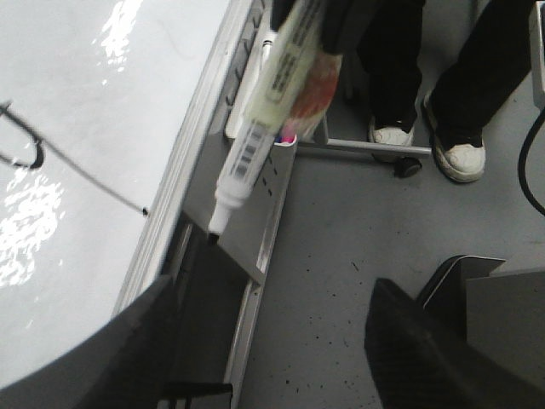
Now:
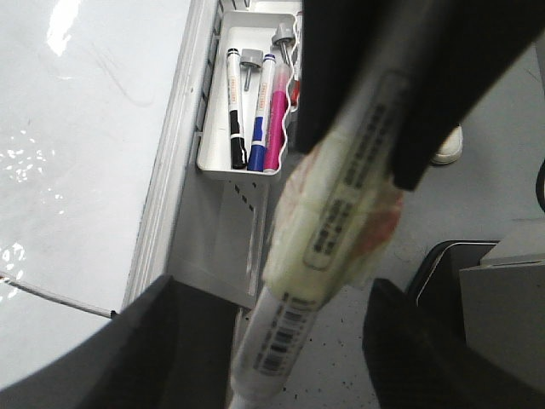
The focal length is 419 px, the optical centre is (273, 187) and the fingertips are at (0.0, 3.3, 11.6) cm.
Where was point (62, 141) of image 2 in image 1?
[124, 73]
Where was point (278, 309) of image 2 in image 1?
[248, 130]
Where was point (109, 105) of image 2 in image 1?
[162, 53]
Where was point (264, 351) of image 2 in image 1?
[236, 162]
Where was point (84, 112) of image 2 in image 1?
[143, 56]
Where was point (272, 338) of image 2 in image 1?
[242, 153]
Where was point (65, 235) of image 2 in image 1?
[117, 142]
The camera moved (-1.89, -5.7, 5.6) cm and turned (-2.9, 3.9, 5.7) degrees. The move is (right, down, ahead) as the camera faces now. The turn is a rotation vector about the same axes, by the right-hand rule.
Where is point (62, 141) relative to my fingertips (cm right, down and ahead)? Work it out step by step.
Same point in image 1: (124, 73)
Lens distortion: small
With the camera's turn undone = (124, 73) rotated by (2.9, -3.9, -5.7) degrees = (76, 64)
Parallax in y = 64 - 141 = -77 px
Pixels from centre = 64 - 187 = -123 px
Depth = (focal length * move down - pixels from centre * move ahead) / parallax = (419 * (-5.7) - (-123) * 5.6) / (-77) = (-2388.3 - (-688.8)) / (-77) = -1699.5 / (-77) = 22.1 cm
Right of the camera = (x - centre x) * depth / focal length = (62 - 273) * 22.1 / 419 = -11.1 cm
Down from the camera = (y - centre y) * depth / focal length = (141 - 187) * 22.1 / 419 = -2.4 cm
Offset = (right, down, depth) - fingertips = (-11.1, -2.4, 22.1) - (0.0, 3.3, 11.6) = (-11.1, -5.7, 10.5) cm
Would closing now pinch that exact spot? no
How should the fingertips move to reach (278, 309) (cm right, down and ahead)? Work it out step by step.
Same point in image 1: (248, 130)
Lens distortion: small
With the camera's turn undone = (248, 130) rotated by (2.9, -3.9, -5.7) degrees = (212, 112)
Parallax in y = 112 - 309 = -197 px
Pixels from centre = 112 - 187 = -75 px
Depth = (focal length * move down - pixels from centre * move ahead) / parallax = (419 * (-5.7) - (-75) * 5.6) / (-197) = (-2388.3 - (-420)) / (-197) = -1968.3 / (-197) = 10.0 cm
Right of the camera = (x - centre x) * depth / focal length = (278 - 273) * 10.0 / 419 = 0.1 cm
Down from the camera = (y - centre y) * depth / focal length = (309 - 187) * 10.0 / 419 = 2.9 cm
Offset = (right, down, depth) - fingertips = (0.1, 2.9, 10.0) - (0.0, 3.3, 11.6) = (0.1, -0.4, -1.6) cm
Would closing now pinch that exact spot? yes
